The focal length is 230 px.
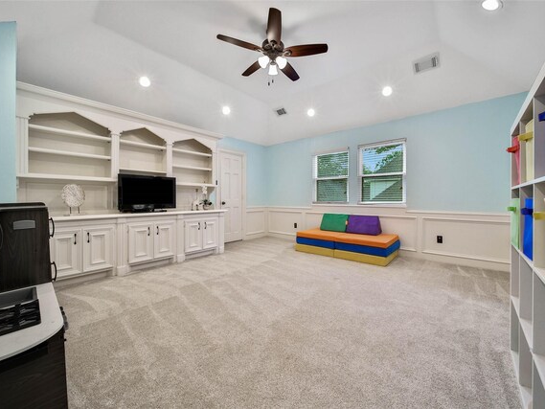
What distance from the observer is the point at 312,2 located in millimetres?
2600

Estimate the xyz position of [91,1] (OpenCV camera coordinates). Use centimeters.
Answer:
(-195, -220, 261)

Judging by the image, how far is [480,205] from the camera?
3516 mm

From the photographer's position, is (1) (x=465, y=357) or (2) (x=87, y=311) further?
(2) (x=87, y=311)

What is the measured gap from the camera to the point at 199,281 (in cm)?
319

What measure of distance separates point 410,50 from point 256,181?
14.3 feet

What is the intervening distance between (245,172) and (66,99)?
361cm

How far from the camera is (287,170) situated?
6.17 meters

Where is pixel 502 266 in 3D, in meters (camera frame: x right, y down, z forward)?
(3.51, 0.95, 3.31)

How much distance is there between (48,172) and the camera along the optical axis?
11.2ft

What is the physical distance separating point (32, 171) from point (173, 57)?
8.35ft

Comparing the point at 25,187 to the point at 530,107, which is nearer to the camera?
the point at 530,107

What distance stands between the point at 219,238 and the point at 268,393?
361 cm

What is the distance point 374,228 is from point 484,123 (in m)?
2.39

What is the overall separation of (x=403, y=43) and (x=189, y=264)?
15.2 feet

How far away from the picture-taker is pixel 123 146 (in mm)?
4090

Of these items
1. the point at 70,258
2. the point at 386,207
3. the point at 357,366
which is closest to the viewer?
the point at 357,366

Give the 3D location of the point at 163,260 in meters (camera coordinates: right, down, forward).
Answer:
(-1.84, 0.95, 4.01)

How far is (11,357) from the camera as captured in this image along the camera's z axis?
740 mm

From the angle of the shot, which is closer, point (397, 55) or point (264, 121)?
point (397, 55)

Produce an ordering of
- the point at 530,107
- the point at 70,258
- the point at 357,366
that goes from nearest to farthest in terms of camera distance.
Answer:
the point at 530,107
the point at 357,366
the point at 70,258

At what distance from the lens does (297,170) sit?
5.96m

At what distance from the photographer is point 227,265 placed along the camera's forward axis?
389cm
